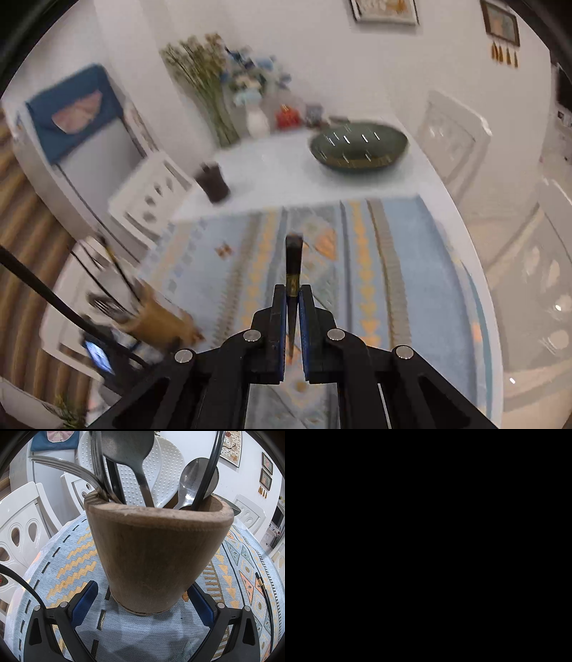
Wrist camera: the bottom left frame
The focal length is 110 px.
### Which one is more distant from the lens: point column 101, row 585 or the patterned runner at pixel column 71, row 551? Use a full sentence.
Between the patterned runner at pixel column 71, row 551 and point column 101, row 585, the one that lies farther from the camera is the patterned runner at pixel column 71, row 551.

### The patterned runner at pixel column 71, row 551 from point column 66, row 597, distance? Use a full sentence.
Point column 66, row 597 lies at a distance from the patterned runner at pixel column 71, row 551 of about 8.3 cm.

### How far is point column 107, row 572 to point column 101, row 585? Use a full sentence.
In the real scene, point column 107, row 572 and point column 101, row 585 are separated by 7.6 cm, point to point.

